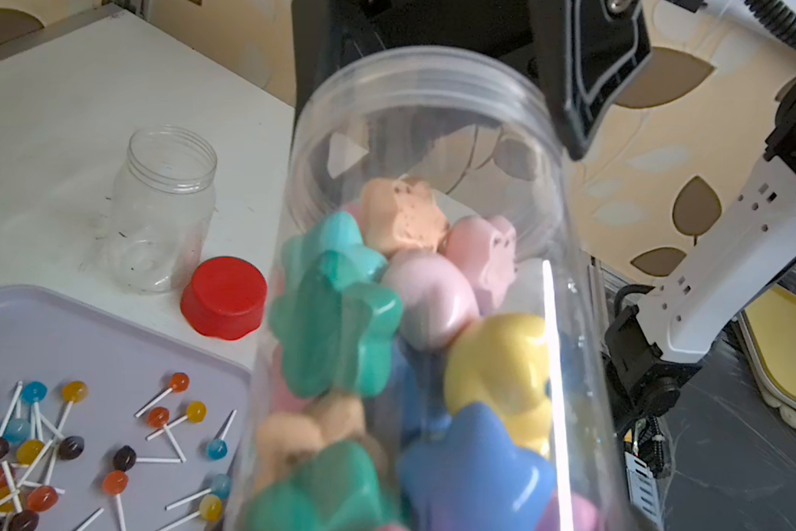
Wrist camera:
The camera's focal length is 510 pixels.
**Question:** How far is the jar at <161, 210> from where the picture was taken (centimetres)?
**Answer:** About 39.5 centimetres from the camera.

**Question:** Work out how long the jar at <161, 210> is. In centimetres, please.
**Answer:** About 13.7 centimetres, I think.

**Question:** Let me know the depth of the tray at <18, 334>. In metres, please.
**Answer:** Roughly 0.379 metres from the viewpoint.

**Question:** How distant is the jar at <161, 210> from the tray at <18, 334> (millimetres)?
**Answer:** About 131 millimetres, straight-line.

